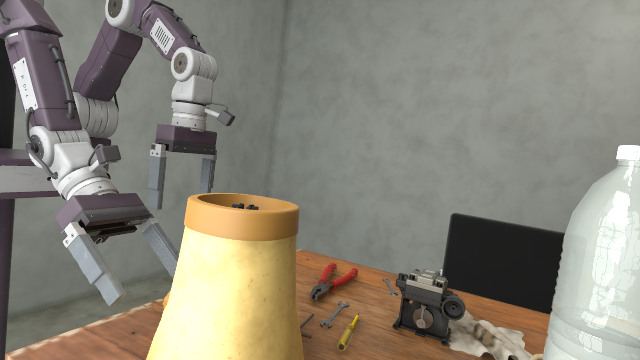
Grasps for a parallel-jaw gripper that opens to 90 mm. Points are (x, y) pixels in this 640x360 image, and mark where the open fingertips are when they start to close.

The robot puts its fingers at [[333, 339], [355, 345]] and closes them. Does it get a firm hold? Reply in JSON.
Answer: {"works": true}

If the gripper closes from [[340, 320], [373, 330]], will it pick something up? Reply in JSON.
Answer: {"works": false, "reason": "misses"}

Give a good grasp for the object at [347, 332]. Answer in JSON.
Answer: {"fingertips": [[335, 336], [357, 342]]}

